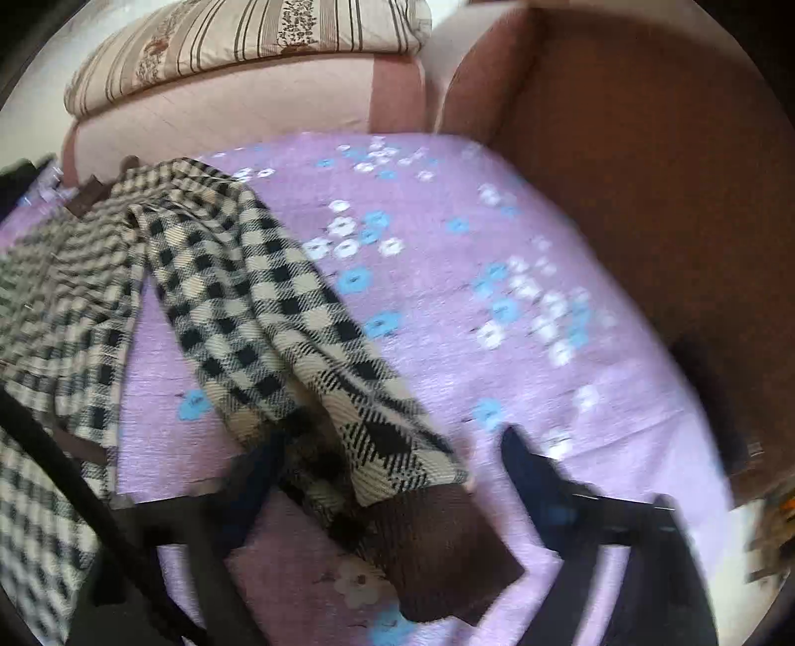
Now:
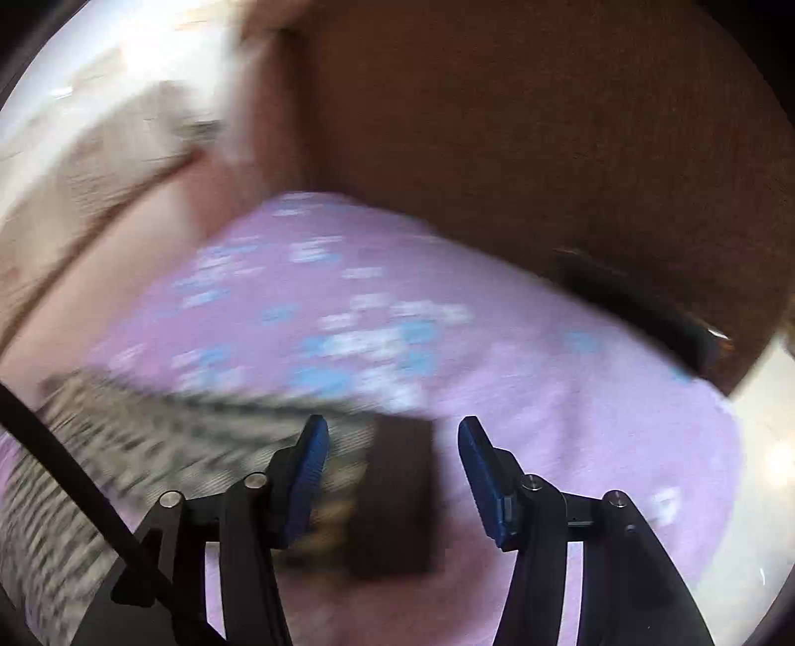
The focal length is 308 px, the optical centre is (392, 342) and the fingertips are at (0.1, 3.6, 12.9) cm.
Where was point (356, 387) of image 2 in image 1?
[527, 324]
